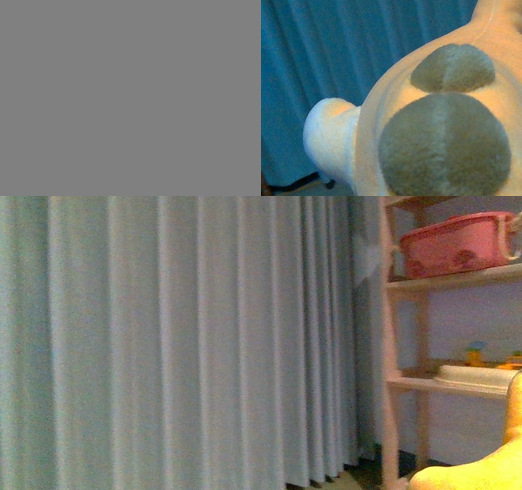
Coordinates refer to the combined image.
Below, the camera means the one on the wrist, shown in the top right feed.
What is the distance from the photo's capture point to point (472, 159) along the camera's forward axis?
0.06 metres

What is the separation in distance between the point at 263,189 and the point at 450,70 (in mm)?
1268

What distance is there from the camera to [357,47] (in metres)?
1.08

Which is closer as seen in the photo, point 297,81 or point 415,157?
point 415,157

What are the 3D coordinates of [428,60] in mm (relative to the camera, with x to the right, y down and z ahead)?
(9, -9, 75)

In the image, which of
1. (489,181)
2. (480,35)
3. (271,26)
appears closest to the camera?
(489,181)

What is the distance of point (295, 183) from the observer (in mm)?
1232

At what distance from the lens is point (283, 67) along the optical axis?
3.460 ft

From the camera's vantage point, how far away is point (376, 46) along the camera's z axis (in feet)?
3.58

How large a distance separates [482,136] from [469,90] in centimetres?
1.5

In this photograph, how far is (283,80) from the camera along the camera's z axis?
1069 mm

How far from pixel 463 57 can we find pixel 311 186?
1206 millimetres

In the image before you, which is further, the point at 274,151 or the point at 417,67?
the point at 274,151

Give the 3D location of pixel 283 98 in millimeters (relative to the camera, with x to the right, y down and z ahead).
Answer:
(-384, 7, 1099)

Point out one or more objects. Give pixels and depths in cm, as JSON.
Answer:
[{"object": "plush animal", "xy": [481, 174], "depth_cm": 5.6}]

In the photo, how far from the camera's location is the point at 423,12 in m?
1.08

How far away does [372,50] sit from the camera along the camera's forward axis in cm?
109.3
